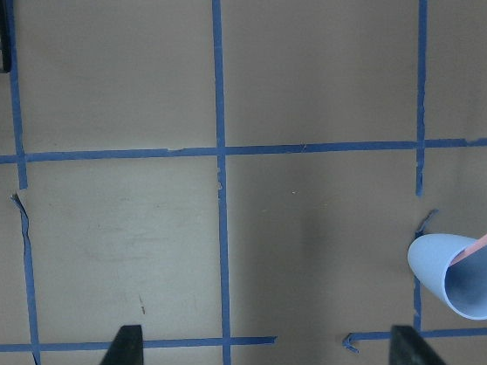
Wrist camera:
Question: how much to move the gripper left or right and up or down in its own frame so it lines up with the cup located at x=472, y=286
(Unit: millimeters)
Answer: Right 252 mm; down 82 mm.

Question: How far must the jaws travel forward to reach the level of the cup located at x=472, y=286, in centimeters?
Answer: About 28.2 cm.

